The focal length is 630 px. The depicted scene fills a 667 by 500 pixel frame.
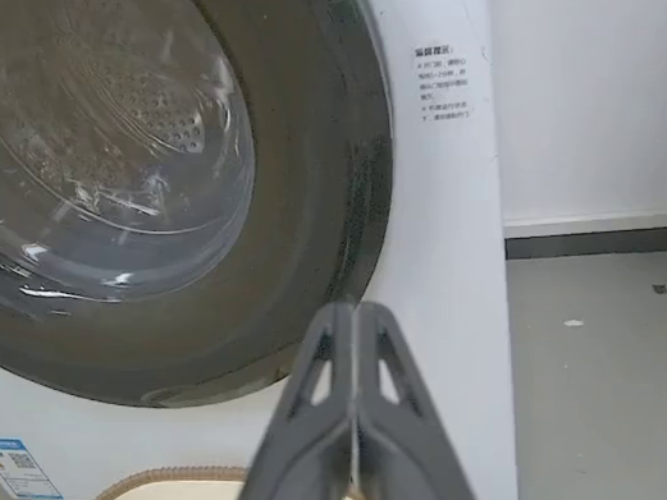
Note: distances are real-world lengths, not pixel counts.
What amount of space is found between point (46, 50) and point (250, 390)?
0.980 feet

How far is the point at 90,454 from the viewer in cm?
67.2

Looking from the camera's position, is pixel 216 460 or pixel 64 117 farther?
pixel 216 460

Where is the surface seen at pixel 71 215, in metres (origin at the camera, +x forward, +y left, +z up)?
(0.549, 0.227, 0.030)

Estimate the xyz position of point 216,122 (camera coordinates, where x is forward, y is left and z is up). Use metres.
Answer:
(0.466, 0.085, 0.093)

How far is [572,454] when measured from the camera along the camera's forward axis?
0.688 metres

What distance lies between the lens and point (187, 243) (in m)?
0.522

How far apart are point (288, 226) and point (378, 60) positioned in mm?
133

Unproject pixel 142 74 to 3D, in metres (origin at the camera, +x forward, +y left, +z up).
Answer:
(0.456, 0.135, 0.125)

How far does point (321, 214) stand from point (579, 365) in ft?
1.765

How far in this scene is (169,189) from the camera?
51.1 cm

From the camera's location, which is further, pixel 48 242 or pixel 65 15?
pixel 48 242

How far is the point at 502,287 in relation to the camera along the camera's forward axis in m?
0.455

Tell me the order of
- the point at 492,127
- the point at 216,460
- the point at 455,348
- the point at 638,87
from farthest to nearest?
1. the point at 638,87
2. the point at 216,460
3. the point at 455,348
4. the point at 492,127

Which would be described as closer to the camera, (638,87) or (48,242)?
(48,242)

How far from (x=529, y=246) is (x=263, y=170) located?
69.4 cm

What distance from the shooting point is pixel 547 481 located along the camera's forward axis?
26.17 inches

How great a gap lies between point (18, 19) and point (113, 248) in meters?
0.190

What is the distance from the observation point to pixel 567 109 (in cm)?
88.1

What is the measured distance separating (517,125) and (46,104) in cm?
64.3

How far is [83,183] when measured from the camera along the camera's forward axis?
52.9cm

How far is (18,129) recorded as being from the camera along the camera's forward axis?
0.511 m

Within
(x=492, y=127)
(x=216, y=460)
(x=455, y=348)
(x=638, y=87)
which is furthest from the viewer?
(x=638, y=87)
